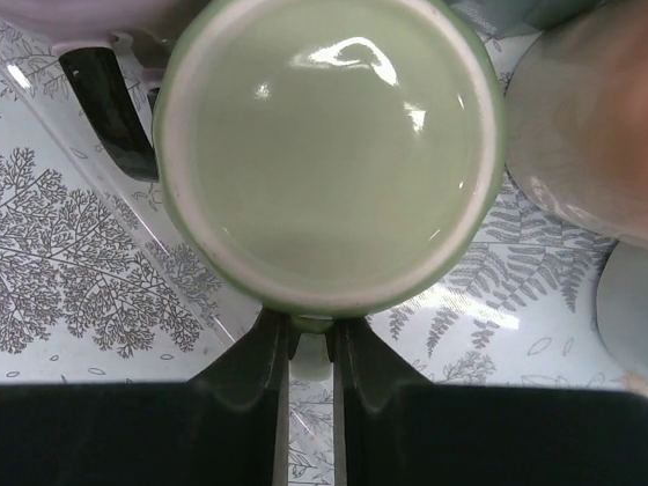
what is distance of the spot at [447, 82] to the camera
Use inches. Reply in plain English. The camera is separated from the spot at [447, 82] by 3.8 in.
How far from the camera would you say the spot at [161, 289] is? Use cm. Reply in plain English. The spot at [161, 289] appears at a camera distance of 19.6 cm.
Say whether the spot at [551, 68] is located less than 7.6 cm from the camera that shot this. No
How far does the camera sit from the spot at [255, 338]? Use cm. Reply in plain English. The spot at [255, 338] appears at a camera distance of 10.3 cm.
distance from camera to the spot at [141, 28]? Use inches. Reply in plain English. The estimated depth of the spot at [141, 28] from the camera is 3.9 in.
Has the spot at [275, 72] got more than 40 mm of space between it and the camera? Yes
